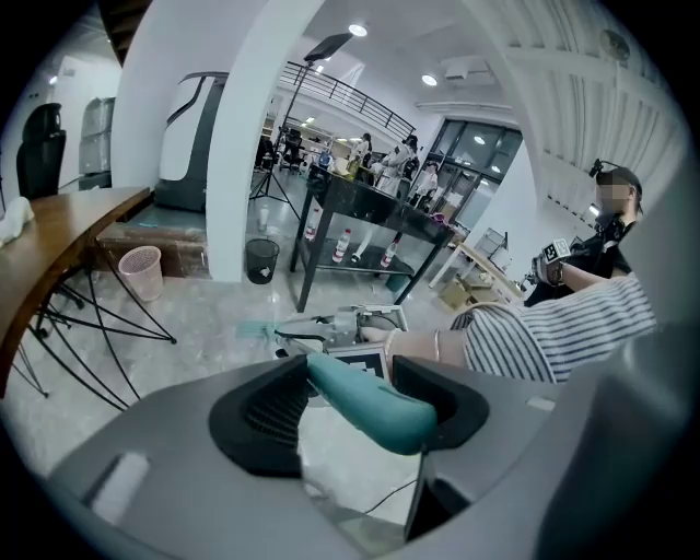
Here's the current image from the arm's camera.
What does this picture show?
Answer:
A wide-angle view from a gripper looks into a bright indoor workspace with a wooden table, a dark shelved table holding bottles, and several people.
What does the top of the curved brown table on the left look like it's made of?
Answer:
Wood
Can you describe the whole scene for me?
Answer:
This is a fisheye view of a white-walled indoor space with a shiny pale floor, with a grey gripper and a teal piece in the foreground. A curved wooden table stands on the left, a dark table with bottles on its lower shelf is in the middle, and a striped sleeve reaches in from the right. A person in a dark cap stands on the right, and more people are in the background below a railed upper level.
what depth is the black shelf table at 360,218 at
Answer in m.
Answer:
About 0.765 m.
